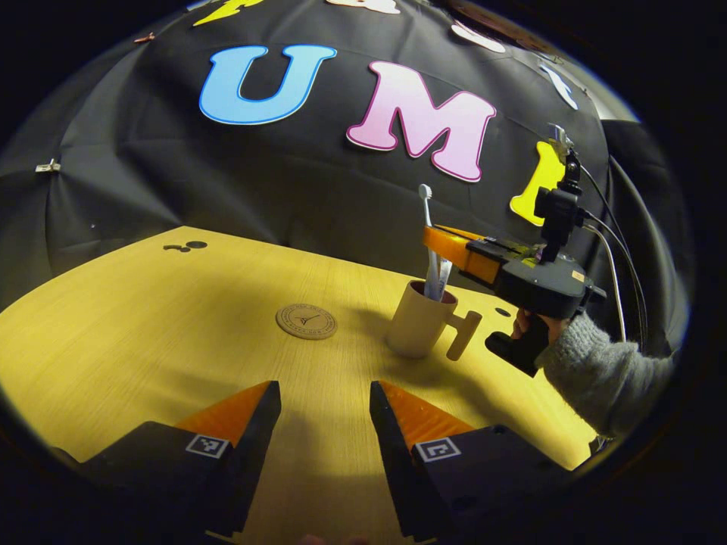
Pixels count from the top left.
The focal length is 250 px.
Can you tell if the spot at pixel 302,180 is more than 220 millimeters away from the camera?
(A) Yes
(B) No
(A) Yes
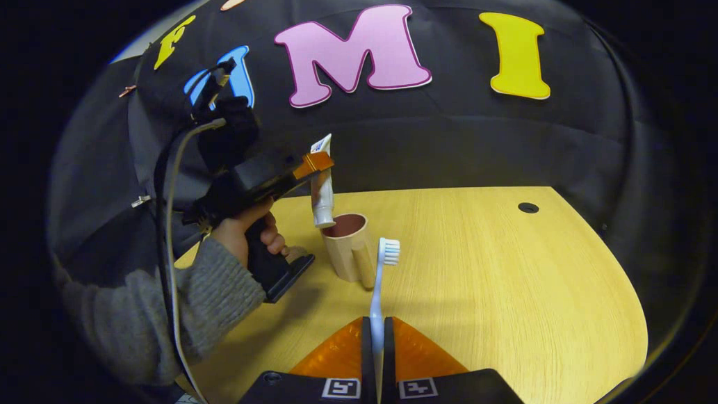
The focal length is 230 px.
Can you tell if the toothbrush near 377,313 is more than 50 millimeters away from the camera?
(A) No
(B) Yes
(B) Yes
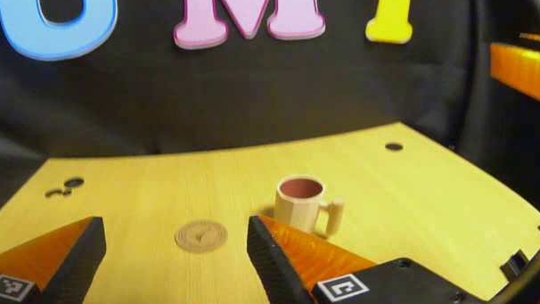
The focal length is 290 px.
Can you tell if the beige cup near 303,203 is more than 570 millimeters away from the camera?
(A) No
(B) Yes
(A) No
